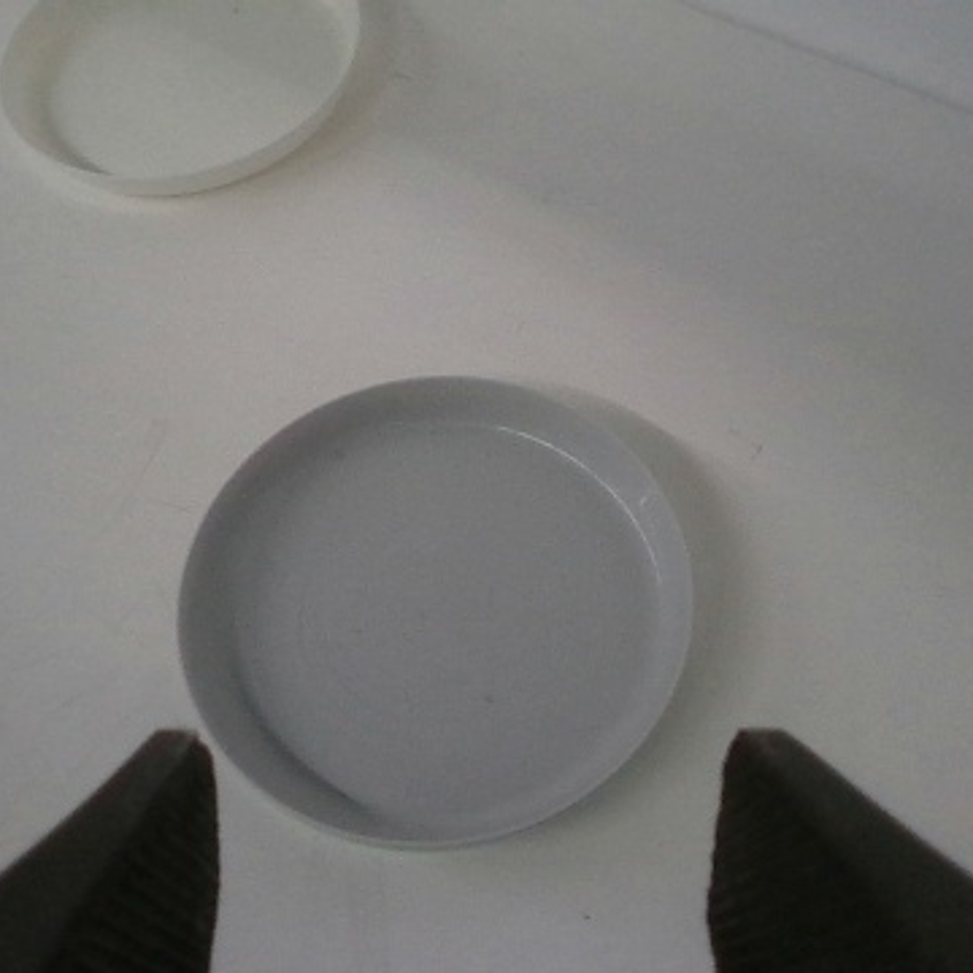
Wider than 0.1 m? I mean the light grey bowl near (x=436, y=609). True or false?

True.

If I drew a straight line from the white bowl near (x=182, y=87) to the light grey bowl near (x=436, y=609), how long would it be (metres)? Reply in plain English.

My estimate is 0.327 m.

